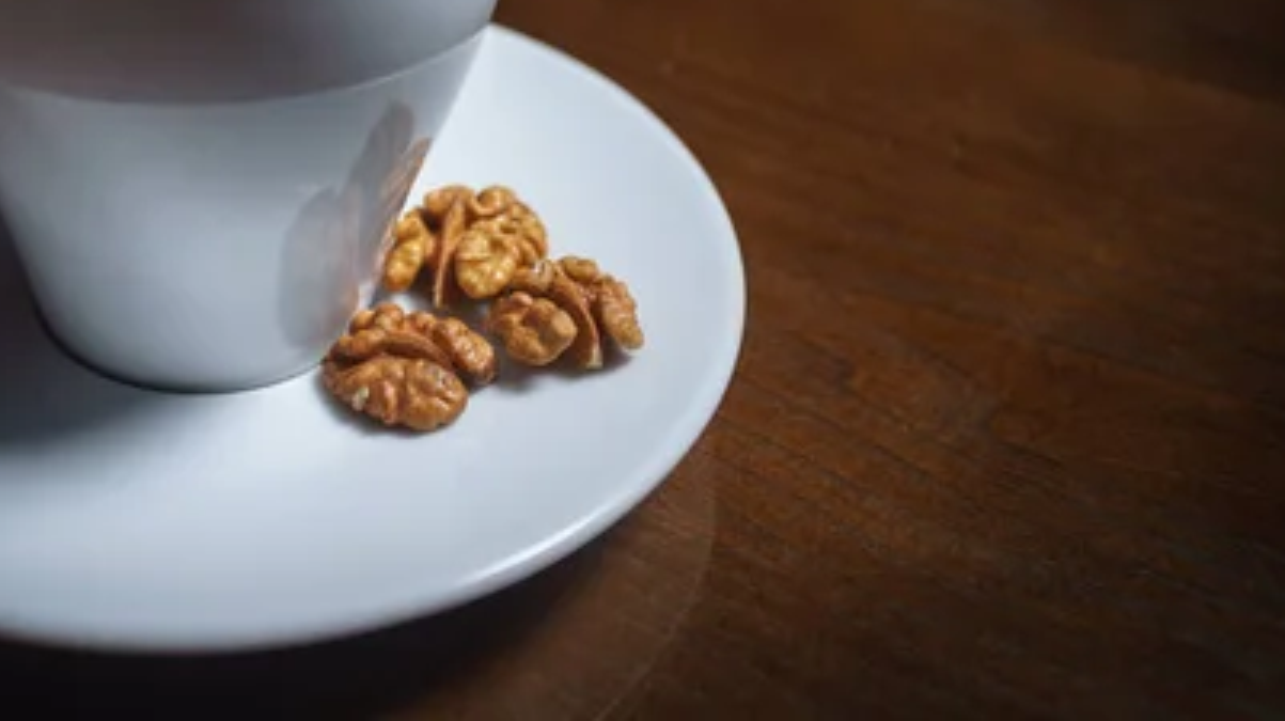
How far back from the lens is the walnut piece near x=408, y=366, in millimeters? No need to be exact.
Approximately 392 mm.

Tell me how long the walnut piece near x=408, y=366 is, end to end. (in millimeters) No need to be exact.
Estimated 23 mm.

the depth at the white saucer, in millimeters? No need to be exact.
The white saucer sits about 374 mm away.

